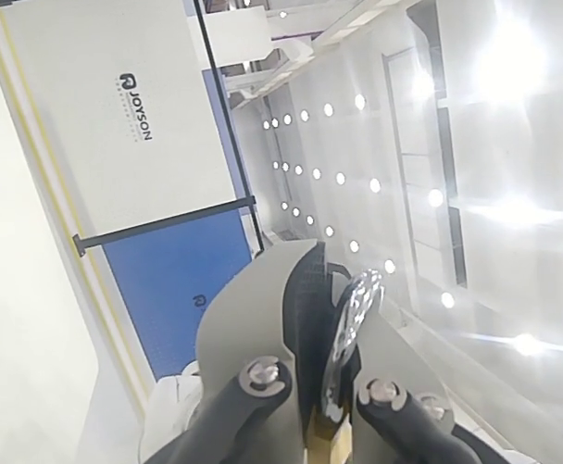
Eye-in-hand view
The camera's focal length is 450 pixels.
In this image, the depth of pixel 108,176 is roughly 307 cm.
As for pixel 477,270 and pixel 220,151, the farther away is pixel 477,270.
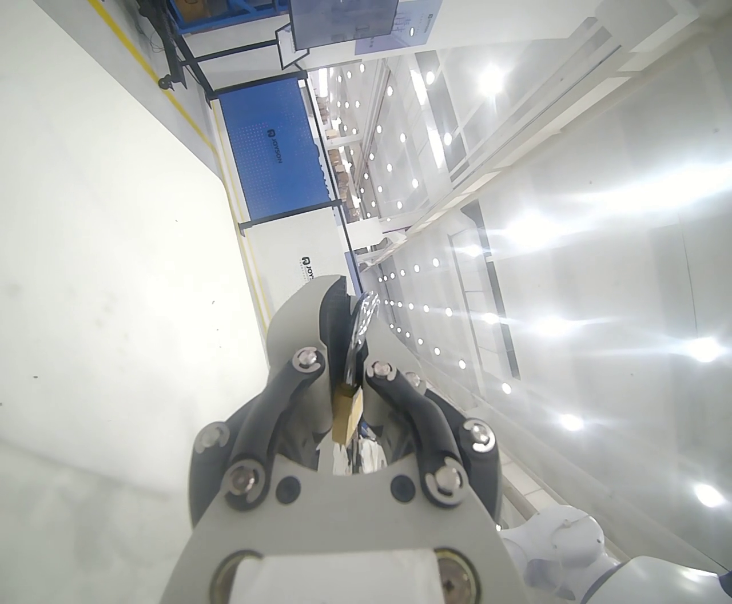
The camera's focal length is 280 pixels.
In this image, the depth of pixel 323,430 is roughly 10 cm.
